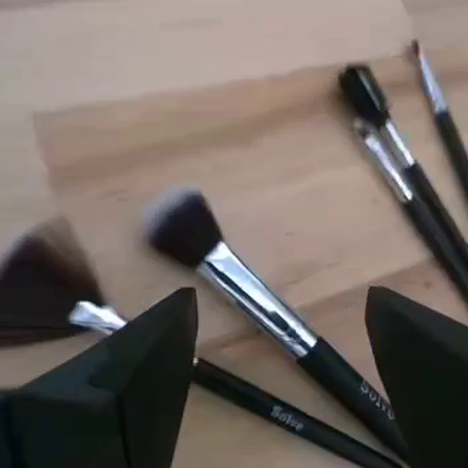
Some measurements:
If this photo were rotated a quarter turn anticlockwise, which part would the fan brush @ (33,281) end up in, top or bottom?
bottom

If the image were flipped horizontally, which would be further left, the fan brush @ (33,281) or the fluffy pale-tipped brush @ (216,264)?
the fluffy pale-tipped brush

